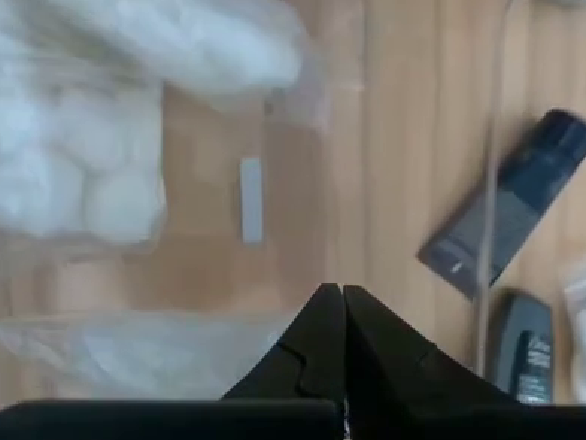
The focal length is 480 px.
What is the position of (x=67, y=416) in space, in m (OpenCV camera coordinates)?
(-0.016, 0.014, 0.034)

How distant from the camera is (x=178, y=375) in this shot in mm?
220

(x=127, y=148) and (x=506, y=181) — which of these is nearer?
(x=127, y=148)

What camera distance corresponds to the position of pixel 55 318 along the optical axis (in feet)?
0.68

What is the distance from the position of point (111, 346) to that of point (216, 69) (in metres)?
0.13

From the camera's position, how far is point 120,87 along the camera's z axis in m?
0.16

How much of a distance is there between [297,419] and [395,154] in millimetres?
217

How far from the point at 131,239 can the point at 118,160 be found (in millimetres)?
30

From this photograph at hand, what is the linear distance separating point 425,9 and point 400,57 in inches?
1.06

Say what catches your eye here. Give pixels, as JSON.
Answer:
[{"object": "clear packet", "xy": [127, 345]}]

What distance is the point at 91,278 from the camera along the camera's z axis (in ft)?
0.68

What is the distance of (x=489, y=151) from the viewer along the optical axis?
25.4cm

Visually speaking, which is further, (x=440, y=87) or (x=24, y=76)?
(x=440, y=87)

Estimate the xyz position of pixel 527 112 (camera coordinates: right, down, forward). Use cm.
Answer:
(12.6, -5.8, 25.8)

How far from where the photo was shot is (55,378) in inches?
8.20

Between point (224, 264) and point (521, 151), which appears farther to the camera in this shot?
point (521, 151)

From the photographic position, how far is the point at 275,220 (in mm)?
227

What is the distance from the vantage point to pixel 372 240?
0.795ft
